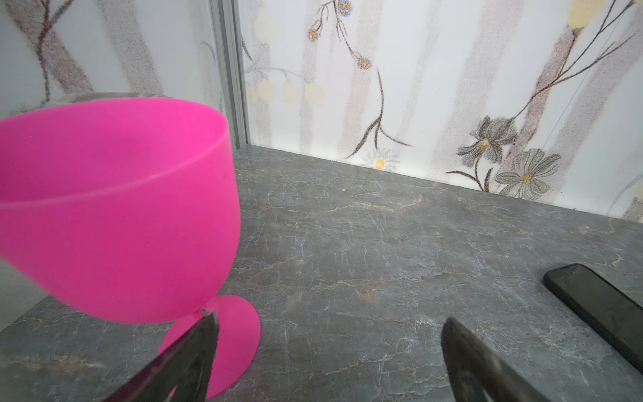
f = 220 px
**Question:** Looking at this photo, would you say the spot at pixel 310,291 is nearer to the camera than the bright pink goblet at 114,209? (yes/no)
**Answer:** no

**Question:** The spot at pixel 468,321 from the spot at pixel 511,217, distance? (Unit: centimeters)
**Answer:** 23.7 centimeters

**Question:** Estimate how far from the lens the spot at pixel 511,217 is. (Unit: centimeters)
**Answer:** 37.0 centimeters

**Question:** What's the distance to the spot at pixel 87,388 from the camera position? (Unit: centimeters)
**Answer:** 15.4 centimeters

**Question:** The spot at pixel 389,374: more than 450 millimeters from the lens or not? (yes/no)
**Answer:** no

